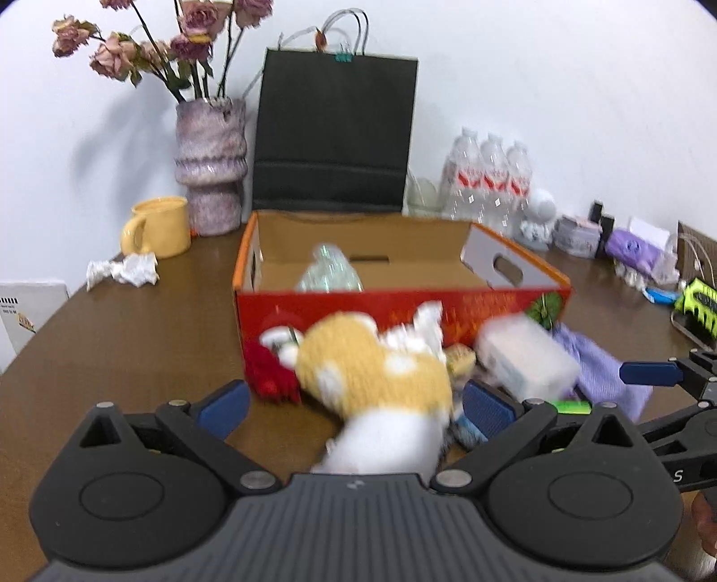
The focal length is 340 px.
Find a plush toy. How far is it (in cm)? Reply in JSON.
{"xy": [392, 396], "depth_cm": 18.0}
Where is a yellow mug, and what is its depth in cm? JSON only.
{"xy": [157, 229], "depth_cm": 42.4}
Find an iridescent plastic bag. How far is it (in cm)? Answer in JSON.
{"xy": [314, 280], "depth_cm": 29.4}
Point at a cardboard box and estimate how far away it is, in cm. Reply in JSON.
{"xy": [407, 261], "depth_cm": 49.8}
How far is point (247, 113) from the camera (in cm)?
53.0
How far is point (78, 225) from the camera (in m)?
0.582
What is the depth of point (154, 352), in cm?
26.5
